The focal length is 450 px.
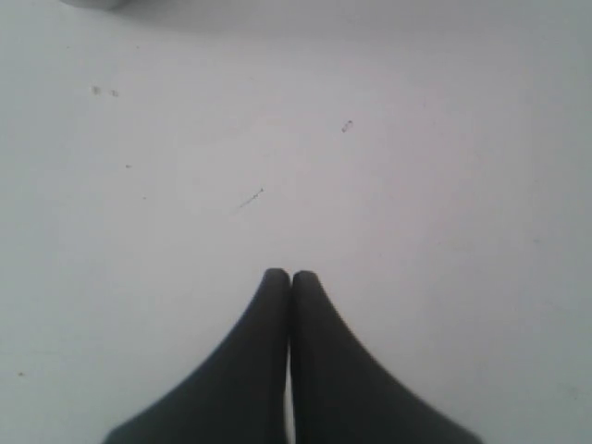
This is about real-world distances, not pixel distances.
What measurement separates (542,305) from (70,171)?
266 millimetres

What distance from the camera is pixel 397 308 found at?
239 mm

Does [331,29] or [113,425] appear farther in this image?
[331,29]

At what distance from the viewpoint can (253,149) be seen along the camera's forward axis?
0.262 m

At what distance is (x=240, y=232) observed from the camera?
251mm

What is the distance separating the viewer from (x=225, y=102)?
0.269 meters

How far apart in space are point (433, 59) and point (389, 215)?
100 millimetres

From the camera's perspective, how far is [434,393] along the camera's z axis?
229 millimetres

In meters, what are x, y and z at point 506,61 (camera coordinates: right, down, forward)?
(0.125, -0.084, 0.271)

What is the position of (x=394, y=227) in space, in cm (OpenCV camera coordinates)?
(5.4, 1.3, 24.9)

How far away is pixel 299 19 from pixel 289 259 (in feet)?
0.485

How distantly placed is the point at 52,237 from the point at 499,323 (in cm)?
24.2

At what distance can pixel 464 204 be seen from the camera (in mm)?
251

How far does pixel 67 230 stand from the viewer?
25.3cm

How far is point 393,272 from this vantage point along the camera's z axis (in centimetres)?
24.3

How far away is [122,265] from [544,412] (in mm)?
227

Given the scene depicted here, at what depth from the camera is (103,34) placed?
0.282m

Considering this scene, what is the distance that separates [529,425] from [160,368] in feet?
0.607

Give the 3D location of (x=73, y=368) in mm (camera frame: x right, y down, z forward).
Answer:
(-113, 84, 236)
